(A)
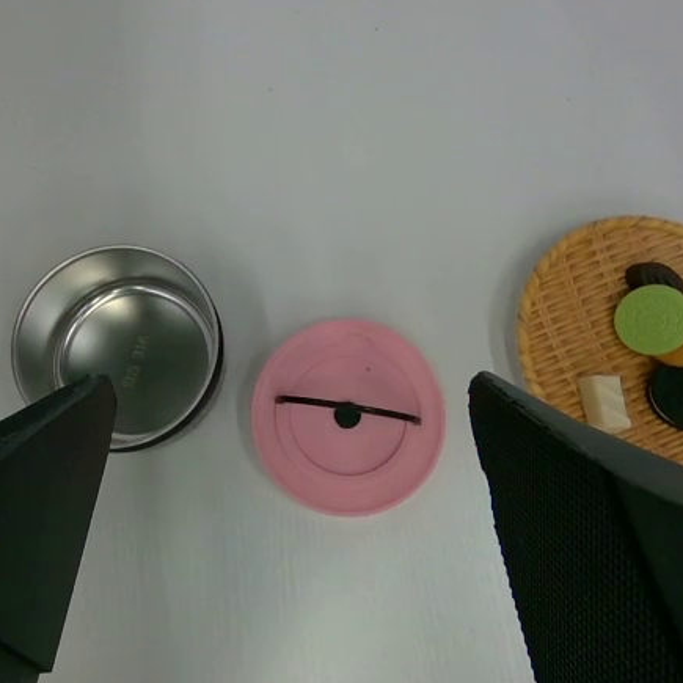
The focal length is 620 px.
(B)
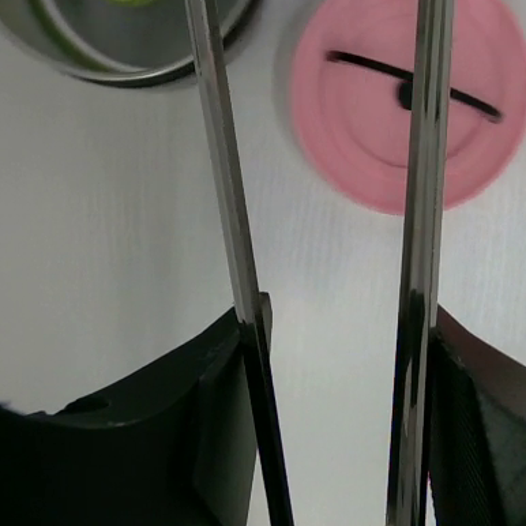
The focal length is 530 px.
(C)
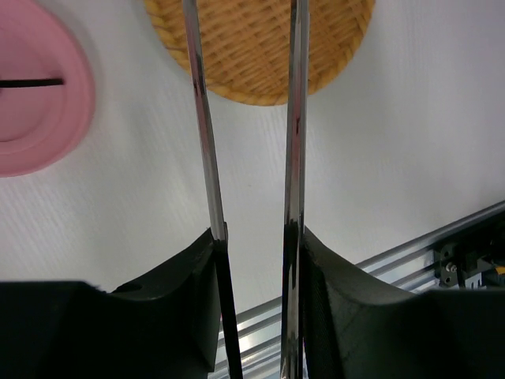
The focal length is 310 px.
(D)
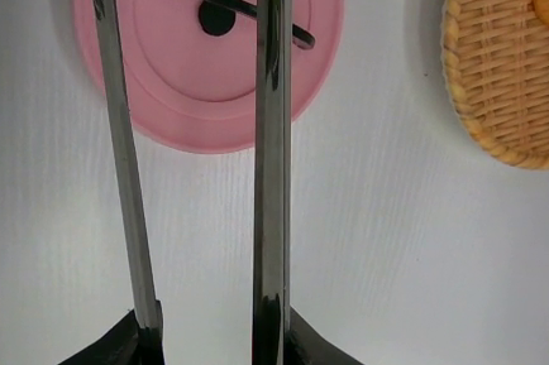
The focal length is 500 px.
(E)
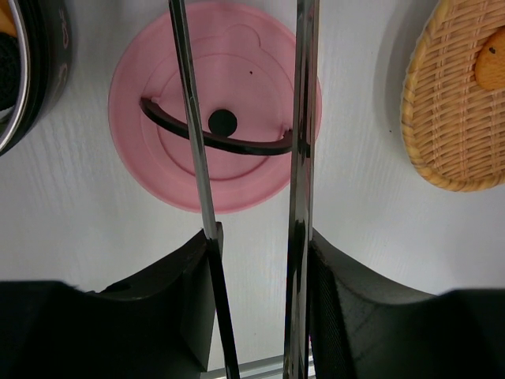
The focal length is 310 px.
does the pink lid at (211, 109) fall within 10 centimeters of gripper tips Yep.
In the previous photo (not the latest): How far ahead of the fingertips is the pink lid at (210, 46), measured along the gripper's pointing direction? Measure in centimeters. 13 centimeters.
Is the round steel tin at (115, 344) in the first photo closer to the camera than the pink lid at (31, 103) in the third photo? Nope.
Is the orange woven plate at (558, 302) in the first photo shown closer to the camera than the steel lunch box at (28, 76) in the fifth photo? Nope.
